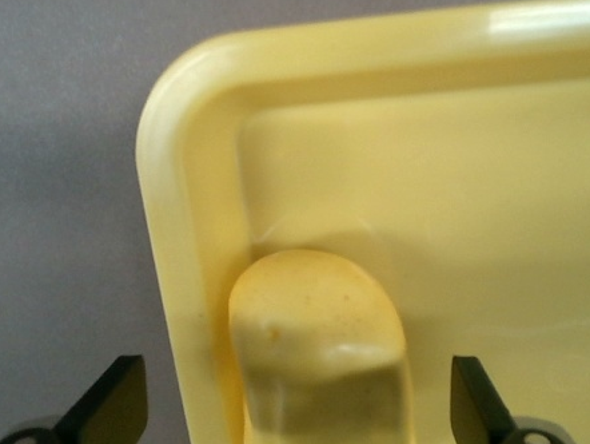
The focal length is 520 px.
Looking through the camera, the small lumpy yellow-orange potato located at x=318, y=369 is about 164 millimetres away.
Along the camera's viewing axis, the spot at pixel x=357, y=36 is 150 millimetres out.
The range from the camera to the flat yellow plastic tray located at x=542, y=189 is 178 millimetres.
Measured from the camera, the farther of the spot at pixel x=471, y=408 and the spot at pixel x=214, y=214 is the spot at pixel x=214, y=214.
The image puts the spot at pixel x=282, y=147 at a depth of 187 millimetres.
The distance between the lens and the spot at pixel x=578, y=364 is 195 millimetres.
The depth of the spot at pixel x=78, y=10 is 185 millimetres.
From the lens, the spot at pixel x=439, y=125 is about 176 millimetres away.
